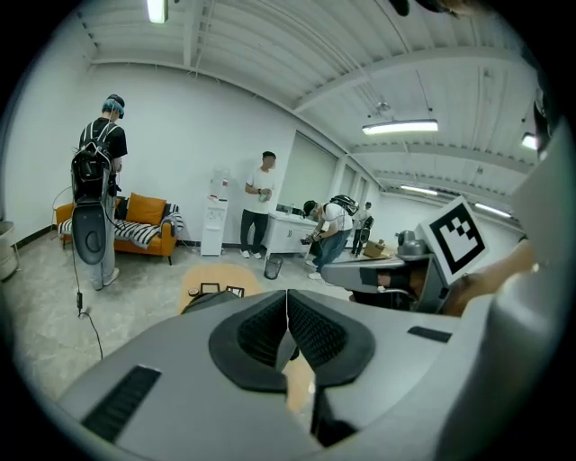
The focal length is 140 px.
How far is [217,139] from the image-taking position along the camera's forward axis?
161.6 cm

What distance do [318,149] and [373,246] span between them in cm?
324.3

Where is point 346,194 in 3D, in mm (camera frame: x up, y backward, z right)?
(964, -3700, 1752)

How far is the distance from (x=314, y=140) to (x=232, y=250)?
2.66 m

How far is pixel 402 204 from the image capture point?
3.83 m

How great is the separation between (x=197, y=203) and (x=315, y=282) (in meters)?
2.03

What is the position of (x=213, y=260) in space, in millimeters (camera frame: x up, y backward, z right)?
(-440, -1680, -967)

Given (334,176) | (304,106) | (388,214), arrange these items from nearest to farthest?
1. (304,106)
2. (334,176)
3. (388,214)

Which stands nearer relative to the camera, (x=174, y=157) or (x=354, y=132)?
(x=174, y=157)

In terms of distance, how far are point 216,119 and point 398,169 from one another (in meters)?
4.38

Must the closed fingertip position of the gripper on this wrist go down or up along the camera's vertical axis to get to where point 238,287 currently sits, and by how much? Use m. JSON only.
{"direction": "down", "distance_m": 0.304}

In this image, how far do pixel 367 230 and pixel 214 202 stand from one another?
3.52 meters

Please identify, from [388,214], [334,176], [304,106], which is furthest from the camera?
[388,214]

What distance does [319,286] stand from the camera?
69.24 inches

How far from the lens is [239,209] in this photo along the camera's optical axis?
2.09 meters

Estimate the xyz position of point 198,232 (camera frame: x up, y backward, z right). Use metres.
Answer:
(-0.070, -1.820, -1.296)

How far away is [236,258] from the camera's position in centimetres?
191.8

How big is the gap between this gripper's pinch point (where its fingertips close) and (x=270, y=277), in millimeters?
1684

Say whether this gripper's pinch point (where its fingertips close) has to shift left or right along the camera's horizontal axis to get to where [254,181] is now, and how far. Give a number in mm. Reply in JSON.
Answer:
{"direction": "left", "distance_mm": 449}

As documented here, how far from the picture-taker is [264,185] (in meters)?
1.86

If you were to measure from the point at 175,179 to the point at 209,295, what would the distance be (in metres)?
1.77

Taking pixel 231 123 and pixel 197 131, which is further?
pixel 231 123

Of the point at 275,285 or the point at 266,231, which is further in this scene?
the point at 266,231

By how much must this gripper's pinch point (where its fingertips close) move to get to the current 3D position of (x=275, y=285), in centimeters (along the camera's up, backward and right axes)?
(-64.7, -145.5, -12.7)

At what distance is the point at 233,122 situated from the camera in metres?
1.65

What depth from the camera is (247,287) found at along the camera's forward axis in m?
0.80

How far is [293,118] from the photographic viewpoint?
212.4cm
